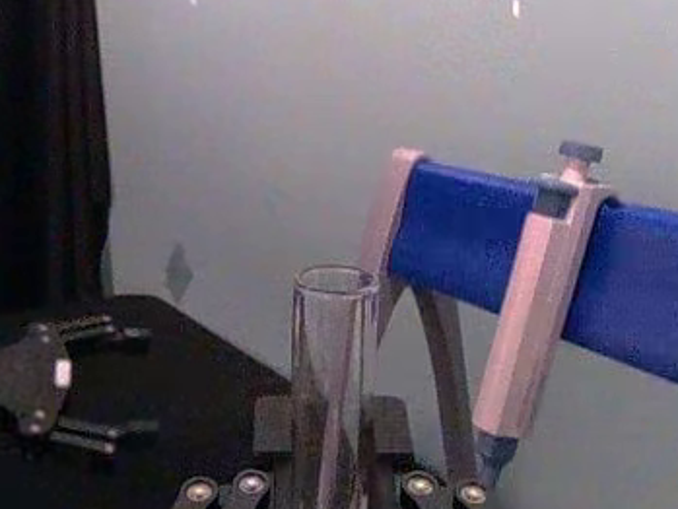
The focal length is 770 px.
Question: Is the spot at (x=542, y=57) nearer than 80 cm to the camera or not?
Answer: yes

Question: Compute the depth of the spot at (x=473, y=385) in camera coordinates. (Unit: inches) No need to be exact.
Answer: approx. 23 in

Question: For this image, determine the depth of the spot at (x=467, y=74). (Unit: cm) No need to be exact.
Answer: approx. 54 cm

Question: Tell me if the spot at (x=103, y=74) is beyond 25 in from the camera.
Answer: yes

